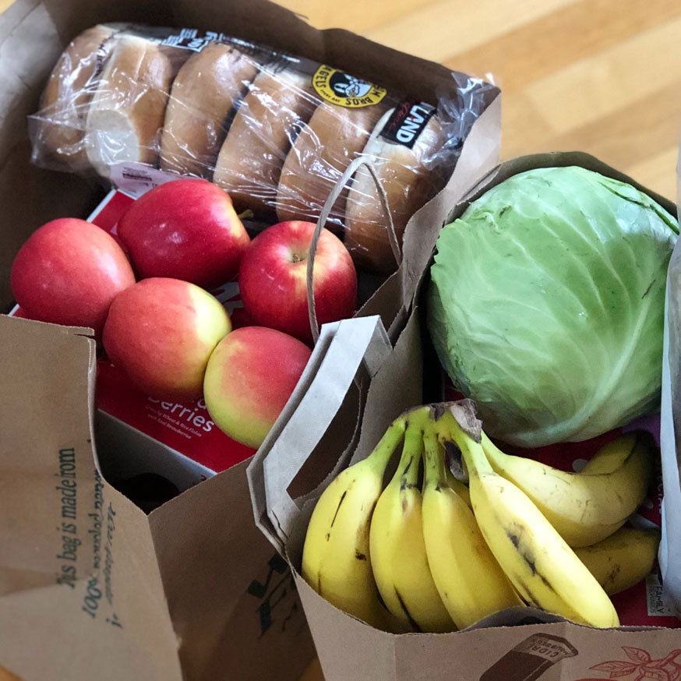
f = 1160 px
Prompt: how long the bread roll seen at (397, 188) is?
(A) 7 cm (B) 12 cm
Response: (B)

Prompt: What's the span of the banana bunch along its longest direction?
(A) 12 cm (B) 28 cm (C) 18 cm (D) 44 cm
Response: (C)

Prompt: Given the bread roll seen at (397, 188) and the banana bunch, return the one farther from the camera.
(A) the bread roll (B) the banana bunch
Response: (A)

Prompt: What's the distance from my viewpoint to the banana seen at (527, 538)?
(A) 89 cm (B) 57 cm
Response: (B)

